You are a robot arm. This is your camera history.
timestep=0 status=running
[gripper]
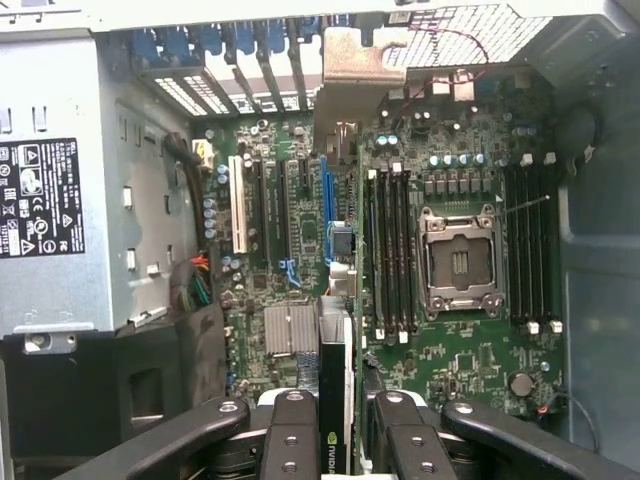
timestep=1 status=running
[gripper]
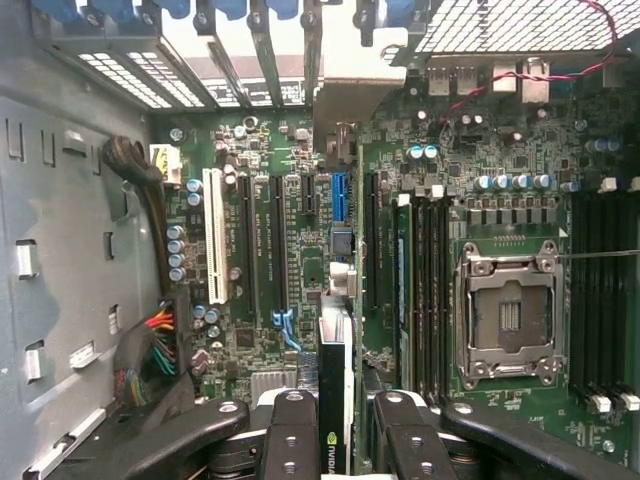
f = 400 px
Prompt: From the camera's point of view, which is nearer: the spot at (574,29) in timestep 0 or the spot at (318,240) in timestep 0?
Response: spot at (574,29) in timestep 0

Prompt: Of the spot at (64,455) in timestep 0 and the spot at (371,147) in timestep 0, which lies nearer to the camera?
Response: spot at (64,455) in timestep 0

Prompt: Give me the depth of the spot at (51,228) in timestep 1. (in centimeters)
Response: 15.7

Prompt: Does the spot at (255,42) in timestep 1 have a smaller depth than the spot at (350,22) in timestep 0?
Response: yes

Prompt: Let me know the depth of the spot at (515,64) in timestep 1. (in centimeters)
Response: 23.4

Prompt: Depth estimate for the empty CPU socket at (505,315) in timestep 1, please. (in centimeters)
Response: 27.0

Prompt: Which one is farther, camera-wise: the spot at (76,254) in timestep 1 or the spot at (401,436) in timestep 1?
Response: spot at (76,254) in timestep 1

